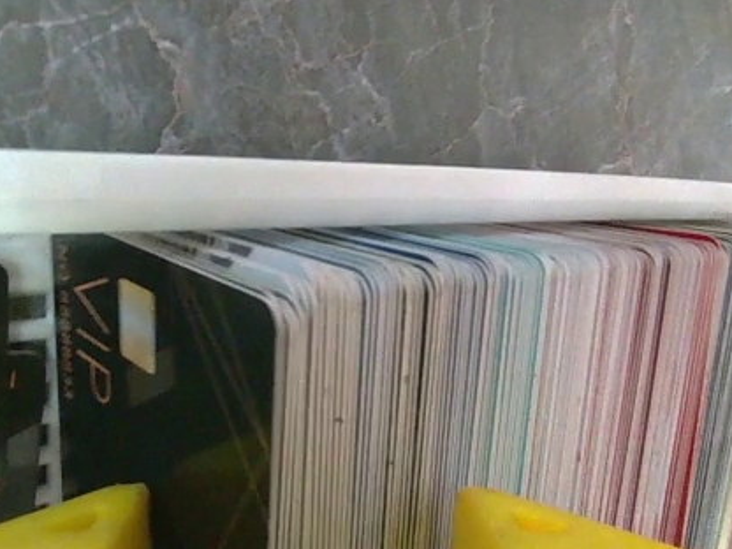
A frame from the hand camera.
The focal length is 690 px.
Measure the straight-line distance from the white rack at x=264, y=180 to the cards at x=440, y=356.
approximately 31 millimetres
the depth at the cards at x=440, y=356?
approximately 87 millimetres
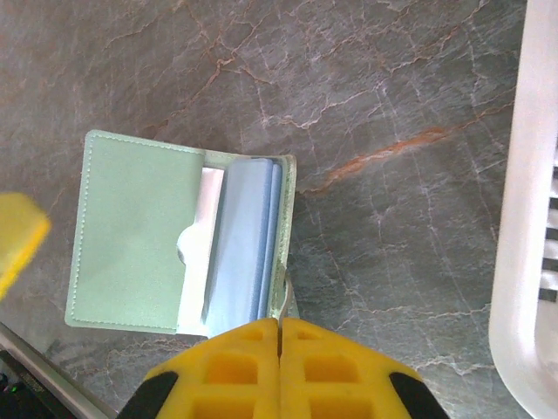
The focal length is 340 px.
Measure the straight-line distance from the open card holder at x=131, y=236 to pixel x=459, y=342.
approximately 156 millimetres
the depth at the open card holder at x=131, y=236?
approximately 177 millimetres
